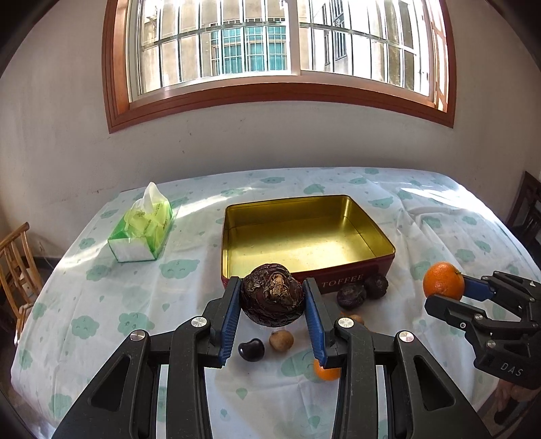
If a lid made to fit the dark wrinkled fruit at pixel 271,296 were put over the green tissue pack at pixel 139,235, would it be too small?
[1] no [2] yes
[2]
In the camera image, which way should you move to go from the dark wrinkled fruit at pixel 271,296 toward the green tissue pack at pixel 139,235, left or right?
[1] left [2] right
[1]
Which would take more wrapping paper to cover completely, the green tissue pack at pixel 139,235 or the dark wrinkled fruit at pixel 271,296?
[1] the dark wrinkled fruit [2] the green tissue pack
[2]
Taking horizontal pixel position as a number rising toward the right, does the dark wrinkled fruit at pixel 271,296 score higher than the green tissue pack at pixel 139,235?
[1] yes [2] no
[1]
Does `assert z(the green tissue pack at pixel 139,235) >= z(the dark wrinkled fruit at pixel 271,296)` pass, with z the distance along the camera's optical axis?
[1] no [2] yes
[2]
